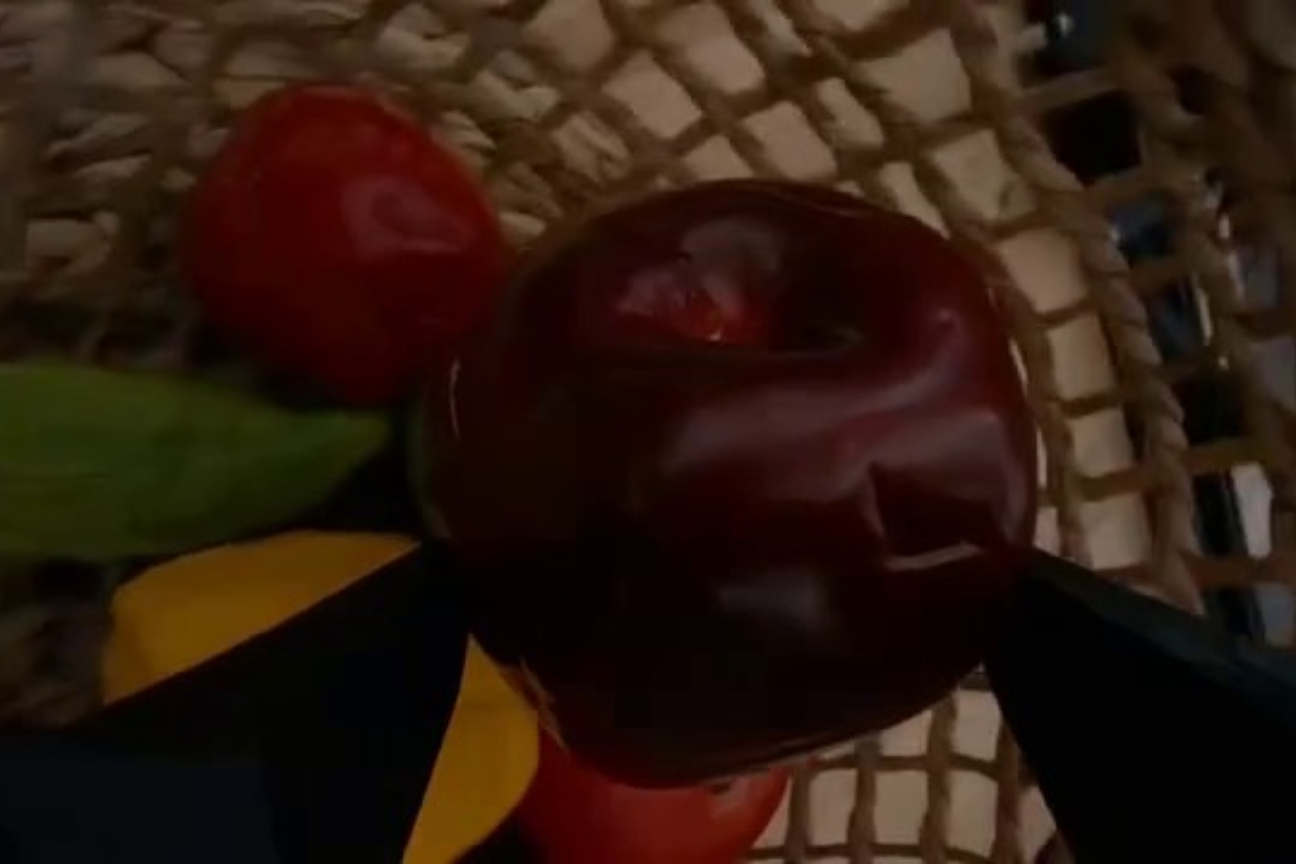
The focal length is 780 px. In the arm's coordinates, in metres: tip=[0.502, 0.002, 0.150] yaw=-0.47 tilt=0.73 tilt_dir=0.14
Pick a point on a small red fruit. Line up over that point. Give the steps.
Small red fruit: pixel (339, 229)
Going straight down, the gripper lands at: (730, 574)
Gap right in the image ~ -0.037 m
Gap up in the image ~ 0.061 m
Image right, in the arm's axes = (cos(yaw), sin(yaw)) = (cos(-0.47), sin(-0.47)) = (0.892, -0.453)
Image up, in the arm's axes = (-sin(yaw), cos(yaw)) = (0.453, 0.892)
Move = gap right * image right + gap up * image up = -0.037 * (0.892, -0.453) + 0.061 * (0.453, 0.892) = (-0.005, 0.071) m
Target = tip + move = (0.502, 0.002) + (-0.005, 0.071) = (0.497, 0.073) m
Length of the move = sqrt((-0.005)**2 + 0.071**2) = 0.071 m
Lined up already (within 0.02 m)? 0.071 >= 0.02, so no
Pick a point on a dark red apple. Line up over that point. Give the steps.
Dark red apple: pixel (723, 469)
Going straight down, the gripper lands at: (730, 574)
Gap right in the image ~ -0.024 m
Gap up in the image ~ 0.015 m
Image right, in the arm's axes = (cos(yaw), sin(yaw)) = (cos(-0.47), sin(-0.47)) = (0.892, -0.453)
Image up, in the arm's axes = (-sin(yaw), cos(yaw)) = (0.453, 0.892)
Move = gap right * image right + gap up * image up = -0.024 * (0.892, -0.453) + 0.015 * (0.453, 0.892) = (-0.015, 0.024) m
Target = tip + move = (0.502, 0.002) + (-0.015, 0.024) = (0.487, 0.026) m
Length of the move = sqrt((-0.015)**2 + 0.024**2) = 0.028 m
Lined up already (within 0.02 m)? 0.028 >= 0.02, so no
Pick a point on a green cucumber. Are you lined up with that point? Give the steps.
Green cucumber: pixel (92, 457)
Going straight down, the gripper lands at: (730, 574)
Gap right in the image ~ -0.074 m
Gap up in the image ~ 0.017 m
Image right, in the arm's axes = (cos(yaw), sin(yaw)) = (cos(-0.47), sin(-0.47)) = (0.892, -0.453)
Image up, in the arm's axes = (-sin(yaw), cos(yaw)) = (0.453, 0.892)
Move = gap right * image right + gap up * image up = -0.074 * (0.892, -0.453) + 0.017 * (0.453, 0.892) = (-0.058, 0.049) m
Target = tip + move = (0.502, 0.002) + (-0.058, 0.049) = (0.444, 0.051) m
Length of the move = sqrt((-0.058)**2 + 0.049**2) = 0.076 m
Lined up (within 0.02 m)? 0.076 >= 0.02, so no
